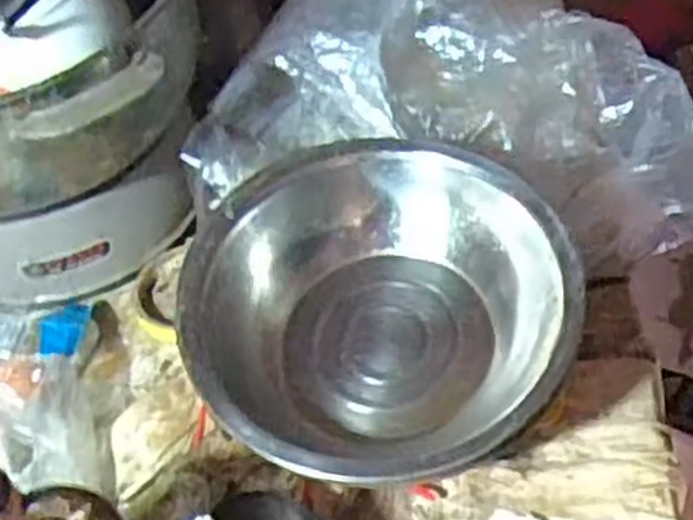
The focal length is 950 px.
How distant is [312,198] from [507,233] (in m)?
0.14

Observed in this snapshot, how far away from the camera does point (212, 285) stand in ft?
1.95

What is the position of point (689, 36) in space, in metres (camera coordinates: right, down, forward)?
(0.598, -0.389, 1.655)

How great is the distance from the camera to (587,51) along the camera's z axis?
81.8 centimetres

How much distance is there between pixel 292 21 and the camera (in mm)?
731

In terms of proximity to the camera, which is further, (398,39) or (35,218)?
(398,39)

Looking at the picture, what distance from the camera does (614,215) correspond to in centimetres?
72.8

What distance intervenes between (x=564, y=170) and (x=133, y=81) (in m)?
0.34

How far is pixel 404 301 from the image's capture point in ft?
2.14

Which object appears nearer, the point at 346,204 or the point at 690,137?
the point at 346,204

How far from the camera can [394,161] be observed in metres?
0.65

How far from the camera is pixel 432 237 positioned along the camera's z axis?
0.66m

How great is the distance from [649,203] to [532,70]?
166 mm

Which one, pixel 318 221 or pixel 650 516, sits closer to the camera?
pixel 650 516

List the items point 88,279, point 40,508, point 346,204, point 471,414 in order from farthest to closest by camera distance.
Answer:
point 88,279 → point 346,204 → point 471,414 → point 40,508

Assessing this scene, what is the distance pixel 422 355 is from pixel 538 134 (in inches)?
8.67

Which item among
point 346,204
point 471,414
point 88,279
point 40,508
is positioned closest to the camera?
point 40,508

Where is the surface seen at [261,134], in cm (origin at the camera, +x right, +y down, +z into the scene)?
(-6.3, -9.3, 71.8)

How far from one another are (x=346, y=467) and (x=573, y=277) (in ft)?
0.59

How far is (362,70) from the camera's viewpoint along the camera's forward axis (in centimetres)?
71.4

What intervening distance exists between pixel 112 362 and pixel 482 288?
0.29 metres

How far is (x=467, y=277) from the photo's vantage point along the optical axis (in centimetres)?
65.3

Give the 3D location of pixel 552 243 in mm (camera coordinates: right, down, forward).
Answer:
(128, -10, 587)
